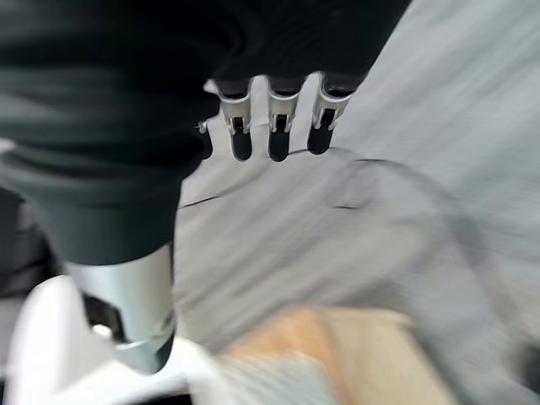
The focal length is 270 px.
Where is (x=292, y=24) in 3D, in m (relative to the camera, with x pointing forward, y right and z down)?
(0.059, 0.008, -0.042)

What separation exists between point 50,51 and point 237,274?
2.580ft

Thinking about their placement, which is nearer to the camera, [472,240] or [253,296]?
[472,240]

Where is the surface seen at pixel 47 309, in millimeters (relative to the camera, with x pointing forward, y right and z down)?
(690, -543, 246)

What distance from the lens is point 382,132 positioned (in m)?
0.62

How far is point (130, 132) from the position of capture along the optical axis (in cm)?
4.4

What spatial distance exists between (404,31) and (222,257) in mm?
776

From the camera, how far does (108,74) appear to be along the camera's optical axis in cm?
3.9

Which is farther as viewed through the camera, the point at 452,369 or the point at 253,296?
the point at 253,296

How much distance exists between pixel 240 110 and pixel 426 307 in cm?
53.6

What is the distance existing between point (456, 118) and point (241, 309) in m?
0.68

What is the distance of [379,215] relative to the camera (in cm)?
58.6

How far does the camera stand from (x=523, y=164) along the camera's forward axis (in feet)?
1.50

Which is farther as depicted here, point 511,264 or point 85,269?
point 511,264

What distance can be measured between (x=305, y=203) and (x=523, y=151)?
42.8cm

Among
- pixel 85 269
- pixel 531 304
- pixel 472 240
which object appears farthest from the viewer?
pixel 472 240

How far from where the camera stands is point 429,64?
594 mm

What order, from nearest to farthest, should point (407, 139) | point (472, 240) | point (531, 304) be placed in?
1. point (531, 304)
2. point (472, 240)
3. point (407, 139)

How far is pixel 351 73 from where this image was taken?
0.09 metres

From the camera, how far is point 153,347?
63 mm

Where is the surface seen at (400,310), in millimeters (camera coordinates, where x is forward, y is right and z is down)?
(521, 280, 187)

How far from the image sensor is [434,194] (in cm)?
53.1

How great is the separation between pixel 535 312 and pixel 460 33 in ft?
1.87
